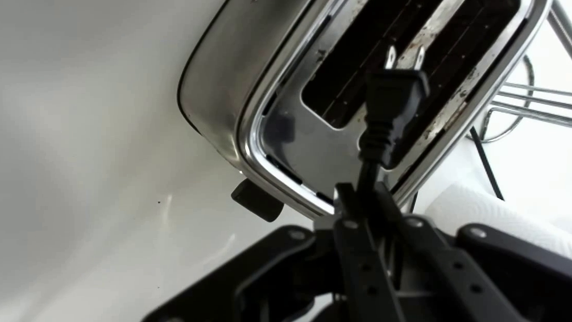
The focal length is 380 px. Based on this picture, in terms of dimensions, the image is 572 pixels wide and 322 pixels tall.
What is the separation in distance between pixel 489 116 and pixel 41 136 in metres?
0.506

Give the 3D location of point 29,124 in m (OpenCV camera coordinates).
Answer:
(-0.230, -0.033, 0.347)

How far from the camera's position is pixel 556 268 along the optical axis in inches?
3.93

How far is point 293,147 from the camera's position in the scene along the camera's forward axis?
0.229 metres

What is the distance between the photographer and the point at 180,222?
420 mm

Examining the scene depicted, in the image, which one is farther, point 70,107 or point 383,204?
point 70,107

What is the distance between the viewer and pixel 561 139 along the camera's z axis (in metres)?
0.548

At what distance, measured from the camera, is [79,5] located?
330 mm

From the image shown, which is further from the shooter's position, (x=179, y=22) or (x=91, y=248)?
(x=91, y=248)

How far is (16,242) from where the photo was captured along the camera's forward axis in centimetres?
37.6

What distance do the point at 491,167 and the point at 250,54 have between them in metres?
0.428

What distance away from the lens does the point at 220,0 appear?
36.2cm

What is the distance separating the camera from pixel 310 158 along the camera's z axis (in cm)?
23.5

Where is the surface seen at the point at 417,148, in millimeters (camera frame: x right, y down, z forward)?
(88, -8, 252)

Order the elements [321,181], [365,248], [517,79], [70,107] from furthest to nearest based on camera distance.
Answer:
1. [517,79]
2. [70,107]
3. [321,181]
4. [365,248]

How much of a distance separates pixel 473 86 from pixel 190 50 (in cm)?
25.3

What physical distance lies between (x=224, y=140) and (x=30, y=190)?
9.78 inches

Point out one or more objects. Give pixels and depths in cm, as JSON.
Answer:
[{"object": "toaster", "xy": [277, 78], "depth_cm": 20.9}, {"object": "plug", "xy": [395, 98], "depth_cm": 15.5}]
